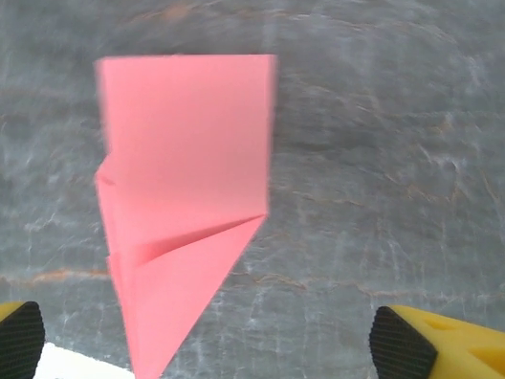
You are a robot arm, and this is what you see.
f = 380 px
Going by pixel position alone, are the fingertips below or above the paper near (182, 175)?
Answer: Below.
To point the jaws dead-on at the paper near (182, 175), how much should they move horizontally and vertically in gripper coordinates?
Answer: Left by 16mm, down by 28mm.
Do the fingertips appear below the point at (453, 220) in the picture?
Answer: Yes.
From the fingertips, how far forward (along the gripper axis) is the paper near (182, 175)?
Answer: 143mm.
